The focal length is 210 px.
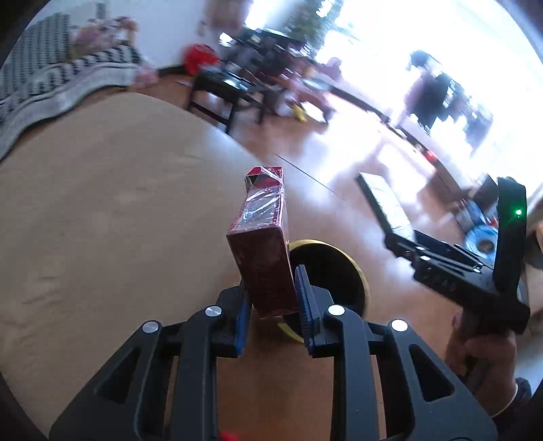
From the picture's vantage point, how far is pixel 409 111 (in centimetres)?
167.1

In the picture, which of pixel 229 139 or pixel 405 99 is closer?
pixel 229 139

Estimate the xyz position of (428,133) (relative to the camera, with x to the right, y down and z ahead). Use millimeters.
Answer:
(1791, -987, 1742)

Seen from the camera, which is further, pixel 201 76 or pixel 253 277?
pixel 201 76

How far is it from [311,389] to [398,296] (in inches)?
22.18

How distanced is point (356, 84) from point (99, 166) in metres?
3.209

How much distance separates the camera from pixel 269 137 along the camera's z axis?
118.0cm

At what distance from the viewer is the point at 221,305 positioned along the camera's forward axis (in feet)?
0.264

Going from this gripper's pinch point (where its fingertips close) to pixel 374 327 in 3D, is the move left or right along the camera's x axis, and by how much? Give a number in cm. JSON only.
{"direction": "right", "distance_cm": 4.0}

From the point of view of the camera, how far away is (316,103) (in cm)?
156.5

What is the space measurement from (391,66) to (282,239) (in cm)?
303.8

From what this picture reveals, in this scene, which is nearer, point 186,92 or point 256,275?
point 256,275

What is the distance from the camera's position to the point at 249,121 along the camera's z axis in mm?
1245

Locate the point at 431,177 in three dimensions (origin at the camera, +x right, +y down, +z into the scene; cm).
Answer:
(173.8, -46.3, 176.2)

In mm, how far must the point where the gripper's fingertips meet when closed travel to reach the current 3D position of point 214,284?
71

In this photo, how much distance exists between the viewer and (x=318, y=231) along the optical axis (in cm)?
84.7

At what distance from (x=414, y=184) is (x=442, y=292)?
186.6cm

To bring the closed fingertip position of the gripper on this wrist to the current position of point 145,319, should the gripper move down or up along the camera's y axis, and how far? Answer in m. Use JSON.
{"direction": "down", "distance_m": 0.048}

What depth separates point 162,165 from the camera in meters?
0.238

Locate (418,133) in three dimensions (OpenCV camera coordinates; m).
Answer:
(2.133, -1.257, 2.306)

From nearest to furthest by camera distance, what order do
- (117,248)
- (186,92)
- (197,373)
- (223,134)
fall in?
(197,373) < (117,248) < (223,134) < (186,92)

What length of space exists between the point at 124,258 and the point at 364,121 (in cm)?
262.2

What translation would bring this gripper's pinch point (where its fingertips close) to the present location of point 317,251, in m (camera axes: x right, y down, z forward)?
(0.111, 0.045, 0.373)

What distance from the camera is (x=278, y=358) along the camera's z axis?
50.4 centimetres

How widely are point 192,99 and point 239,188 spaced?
115.7cm

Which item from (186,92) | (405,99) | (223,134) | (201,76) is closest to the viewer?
(223,134)

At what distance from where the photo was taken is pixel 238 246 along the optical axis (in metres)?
0.078
